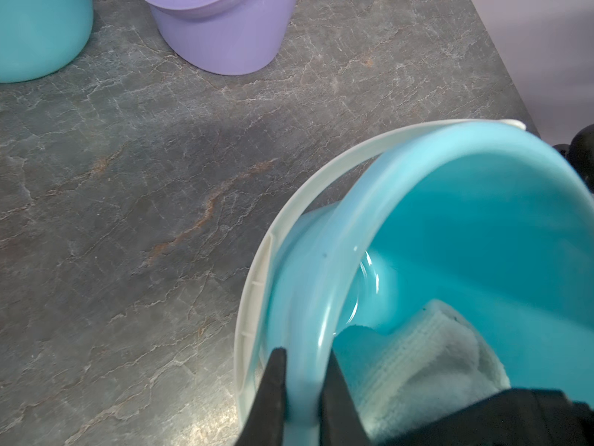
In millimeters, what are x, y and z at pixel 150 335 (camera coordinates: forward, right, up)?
(238, -139, -100)

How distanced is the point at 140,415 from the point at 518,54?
30.76 inches

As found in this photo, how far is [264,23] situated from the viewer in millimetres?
257

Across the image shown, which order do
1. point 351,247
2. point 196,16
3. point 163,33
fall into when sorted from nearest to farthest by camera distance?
point 351,247
point 196,16
point 163,33

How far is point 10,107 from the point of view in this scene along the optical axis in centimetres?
24.1

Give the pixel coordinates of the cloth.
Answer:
(437, 355)

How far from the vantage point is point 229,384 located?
248 mm

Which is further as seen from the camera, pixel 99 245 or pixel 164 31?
pixel 164 31

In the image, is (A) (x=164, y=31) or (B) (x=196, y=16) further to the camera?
(A) (x=164, y=31)

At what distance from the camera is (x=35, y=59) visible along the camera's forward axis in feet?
0.755

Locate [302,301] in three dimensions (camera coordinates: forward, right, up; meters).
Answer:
(0.077, 0.002, -0.022)

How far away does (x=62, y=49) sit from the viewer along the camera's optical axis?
0.792 ft

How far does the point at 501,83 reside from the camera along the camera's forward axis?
0.469m

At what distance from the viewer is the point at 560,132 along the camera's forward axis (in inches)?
19.39

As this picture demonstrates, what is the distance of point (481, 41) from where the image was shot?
47.6 cm

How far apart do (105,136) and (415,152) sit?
305 millimetres

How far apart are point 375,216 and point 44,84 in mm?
359

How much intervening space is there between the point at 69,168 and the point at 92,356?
170mm
